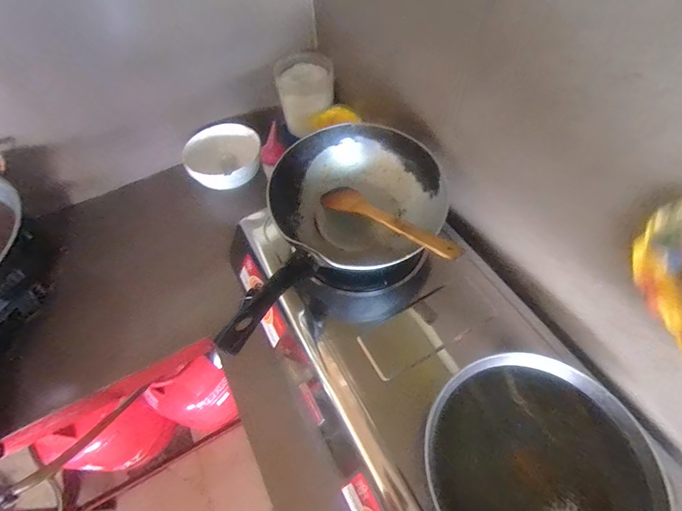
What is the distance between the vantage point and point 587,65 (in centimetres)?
36.4

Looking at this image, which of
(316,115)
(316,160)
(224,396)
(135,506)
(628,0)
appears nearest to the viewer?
(628,0)

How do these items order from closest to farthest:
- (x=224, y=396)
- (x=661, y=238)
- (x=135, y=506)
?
(x=661, y=238), (x=224, y=396), (x=135, y=506)

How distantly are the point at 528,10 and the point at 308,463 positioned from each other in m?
0.68

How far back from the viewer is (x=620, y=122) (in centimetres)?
35.7

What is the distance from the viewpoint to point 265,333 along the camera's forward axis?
2.022ft

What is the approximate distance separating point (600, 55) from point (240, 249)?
0.61 m

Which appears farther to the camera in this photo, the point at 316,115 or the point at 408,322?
the point at 316,115

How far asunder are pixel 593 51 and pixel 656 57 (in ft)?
0.20

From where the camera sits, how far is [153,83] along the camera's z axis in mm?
860

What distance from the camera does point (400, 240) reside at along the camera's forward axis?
0.61m

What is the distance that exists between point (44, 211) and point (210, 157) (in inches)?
19.02

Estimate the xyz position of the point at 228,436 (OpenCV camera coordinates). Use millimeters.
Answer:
(-447, 717, 1444)

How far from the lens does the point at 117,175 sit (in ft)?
3.29

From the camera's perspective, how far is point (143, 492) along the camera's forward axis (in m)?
1.40

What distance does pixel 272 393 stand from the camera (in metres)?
0.62

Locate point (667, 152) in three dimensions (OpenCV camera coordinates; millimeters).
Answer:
(296, -93, 330)

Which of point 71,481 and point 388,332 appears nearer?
point 388,332

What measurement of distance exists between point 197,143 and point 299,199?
1.372 feet

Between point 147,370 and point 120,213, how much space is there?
1.501 feet

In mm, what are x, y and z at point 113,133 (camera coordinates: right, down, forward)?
(-565, -303, 905)

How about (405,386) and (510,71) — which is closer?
(510,71)

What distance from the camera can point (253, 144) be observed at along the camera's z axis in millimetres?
920
